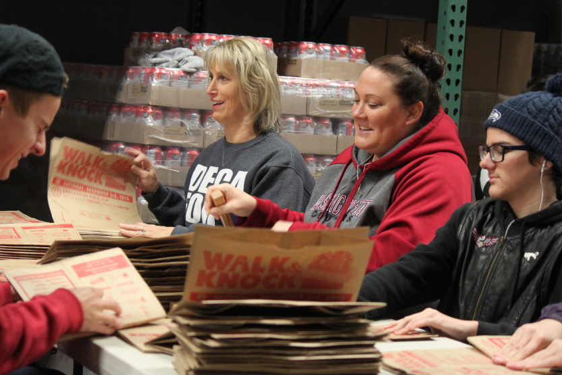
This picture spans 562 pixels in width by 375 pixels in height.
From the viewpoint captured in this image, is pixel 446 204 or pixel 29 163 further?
pixel 29 163

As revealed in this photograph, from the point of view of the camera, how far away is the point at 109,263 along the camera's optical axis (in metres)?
1.50

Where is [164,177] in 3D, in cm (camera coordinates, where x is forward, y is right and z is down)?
(357, -64, -6)

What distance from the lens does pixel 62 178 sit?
2259mm

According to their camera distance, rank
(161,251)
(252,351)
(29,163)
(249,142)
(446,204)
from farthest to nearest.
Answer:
(29,163) → (249,142) → (446,204) → (161,251) → (252,351)

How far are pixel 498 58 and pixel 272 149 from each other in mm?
2751

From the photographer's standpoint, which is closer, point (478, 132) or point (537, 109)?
point (537, 109)

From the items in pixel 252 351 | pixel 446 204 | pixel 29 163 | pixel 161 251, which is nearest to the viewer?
pixel 252 351

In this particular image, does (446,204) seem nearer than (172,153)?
Yes

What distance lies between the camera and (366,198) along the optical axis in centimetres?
226

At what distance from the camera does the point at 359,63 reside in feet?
12.8

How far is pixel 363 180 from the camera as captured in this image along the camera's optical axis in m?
2.35

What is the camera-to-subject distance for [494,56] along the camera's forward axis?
4.77 meters

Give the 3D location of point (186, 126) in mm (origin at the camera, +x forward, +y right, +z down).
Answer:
(3608, -523, -339)

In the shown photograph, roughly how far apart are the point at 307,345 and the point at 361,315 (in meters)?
0.66

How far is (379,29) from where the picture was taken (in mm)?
4737

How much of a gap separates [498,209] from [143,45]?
2639 millimetres

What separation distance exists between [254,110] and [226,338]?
1.83m

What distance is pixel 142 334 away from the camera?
1372 mm

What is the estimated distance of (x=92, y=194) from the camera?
2.38 metres

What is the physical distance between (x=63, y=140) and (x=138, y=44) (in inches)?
72.1

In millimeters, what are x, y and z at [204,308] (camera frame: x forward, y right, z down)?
(1107, -130, 205)

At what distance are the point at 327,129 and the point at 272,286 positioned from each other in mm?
2652
